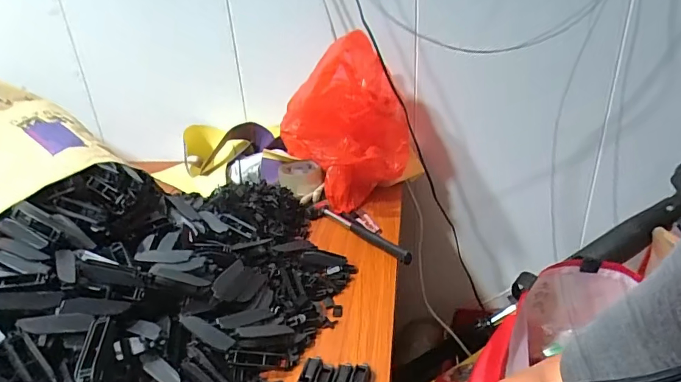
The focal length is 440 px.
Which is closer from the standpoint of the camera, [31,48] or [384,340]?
[384,340]

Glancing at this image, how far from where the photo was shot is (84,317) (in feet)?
1.489

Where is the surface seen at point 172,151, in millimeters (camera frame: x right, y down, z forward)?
(-509, -119, 1330)

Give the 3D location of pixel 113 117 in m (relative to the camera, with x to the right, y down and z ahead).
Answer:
(-0.628, -0.203, 1.212)

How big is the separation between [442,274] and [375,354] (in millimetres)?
648

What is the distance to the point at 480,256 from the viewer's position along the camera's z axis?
3.782 ft

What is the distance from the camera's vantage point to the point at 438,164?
1088 mm

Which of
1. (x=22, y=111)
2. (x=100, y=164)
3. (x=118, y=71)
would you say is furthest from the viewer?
(x=118, y=71)

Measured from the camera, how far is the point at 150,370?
45.0 centimetres

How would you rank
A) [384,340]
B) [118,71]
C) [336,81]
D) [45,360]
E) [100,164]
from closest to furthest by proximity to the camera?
[45,360] → [384,340] → [100,164] → [336,81] → [118,71]

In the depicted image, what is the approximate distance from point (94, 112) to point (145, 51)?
317 millimetres

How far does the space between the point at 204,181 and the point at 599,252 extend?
0.877m

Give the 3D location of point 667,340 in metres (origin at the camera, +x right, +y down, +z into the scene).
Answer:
(0.182, 0.084, 0.244)

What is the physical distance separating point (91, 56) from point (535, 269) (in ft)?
4.143

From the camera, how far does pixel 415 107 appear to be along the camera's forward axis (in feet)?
3.406

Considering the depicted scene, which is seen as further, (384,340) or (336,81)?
(336,81)

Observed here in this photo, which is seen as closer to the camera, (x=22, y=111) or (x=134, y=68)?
(x=22, y=111)

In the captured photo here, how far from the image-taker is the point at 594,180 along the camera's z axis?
105.0 cm

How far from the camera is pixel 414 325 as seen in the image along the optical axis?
46.77 inches

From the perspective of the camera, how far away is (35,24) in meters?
1.070

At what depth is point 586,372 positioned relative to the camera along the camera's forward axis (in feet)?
0.933

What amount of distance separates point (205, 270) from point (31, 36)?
3.056 ft

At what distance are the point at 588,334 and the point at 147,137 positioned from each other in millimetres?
1240
